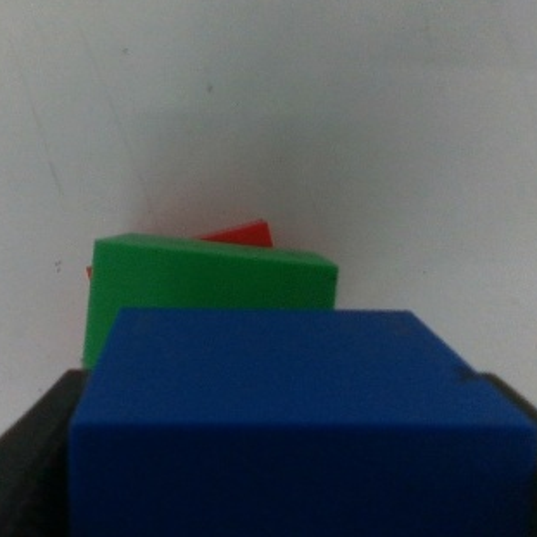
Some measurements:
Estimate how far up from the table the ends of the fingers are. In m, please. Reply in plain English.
To bring its tips level with the table, the hand must descend 0.15 m.

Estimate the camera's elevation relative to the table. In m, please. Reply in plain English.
The camera is 0.26 m above the table.

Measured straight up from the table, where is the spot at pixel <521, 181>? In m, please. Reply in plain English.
Relative to the table, the height of the spot at pixel <521, 181> is 0.00 m.

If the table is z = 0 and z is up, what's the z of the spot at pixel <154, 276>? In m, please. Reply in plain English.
Measured up from the table, the spot at pixel <154, 276> is at 0.08 m.

